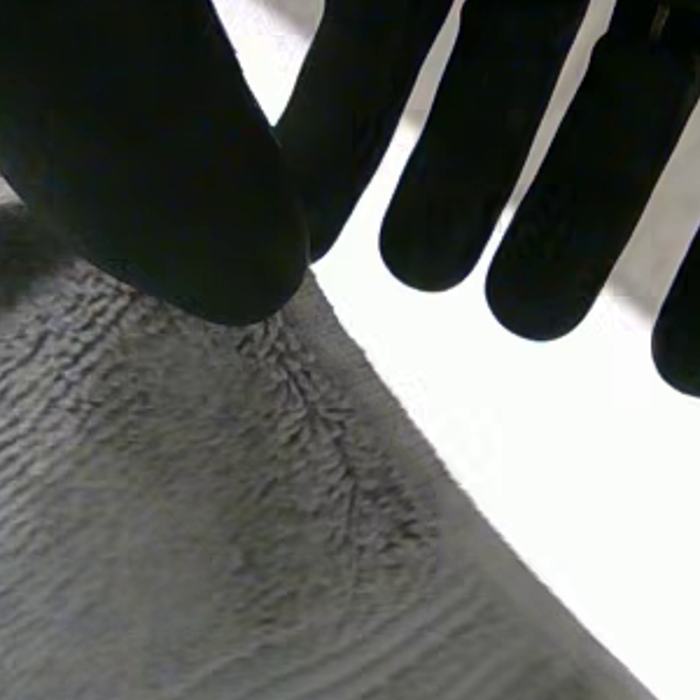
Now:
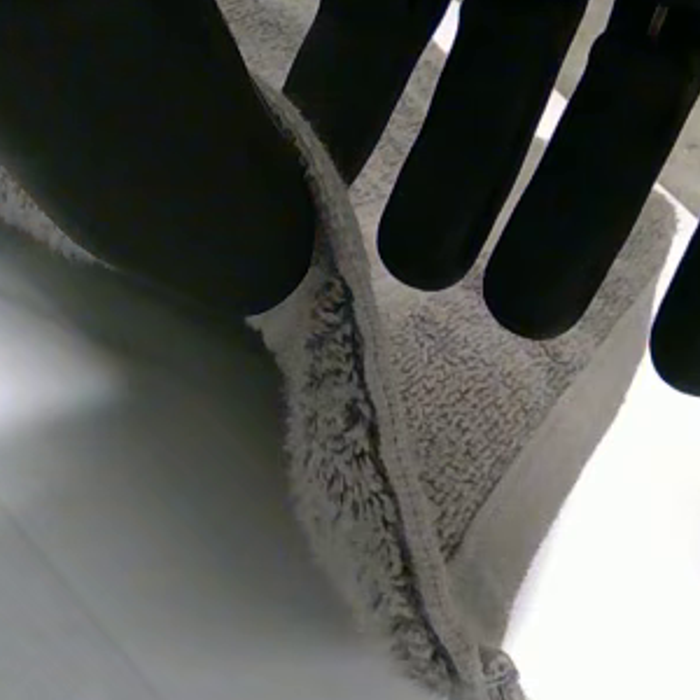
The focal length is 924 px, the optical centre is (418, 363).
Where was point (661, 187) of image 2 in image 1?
out of view
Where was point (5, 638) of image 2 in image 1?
out of view
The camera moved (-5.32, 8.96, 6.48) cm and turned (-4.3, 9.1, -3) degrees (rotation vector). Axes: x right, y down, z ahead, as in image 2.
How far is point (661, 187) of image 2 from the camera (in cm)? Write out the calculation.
In image 1: out of view, so can't triangulate
Depth: about 62.0 cm
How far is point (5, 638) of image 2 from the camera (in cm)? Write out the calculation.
In image 1: out of view, so can't triangulate
Depth: about 12.8 cm
